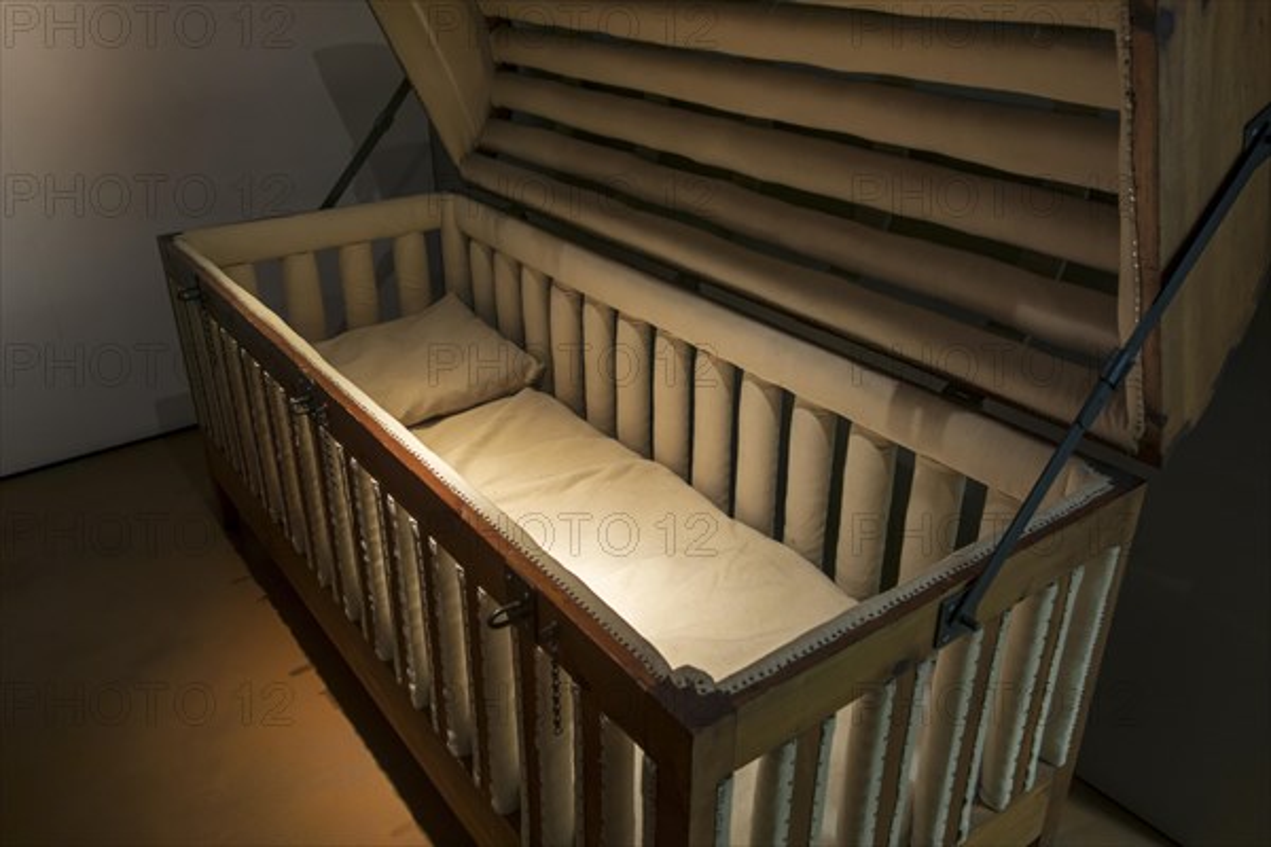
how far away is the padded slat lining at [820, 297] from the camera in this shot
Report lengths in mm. 2664 millimetres from the camera.
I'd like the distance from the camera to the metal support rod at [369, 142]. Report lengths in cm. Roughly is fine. Around 367 centimetres.
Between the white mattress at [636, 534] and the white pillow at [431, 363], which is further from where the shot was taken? The white pillow, by depth.
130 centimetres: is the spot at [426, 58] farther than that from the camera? Yes.
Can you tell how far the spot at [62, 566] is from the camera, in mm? It's about 3584 millimetres away.
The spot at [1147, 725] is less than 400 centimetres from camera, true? Yes.
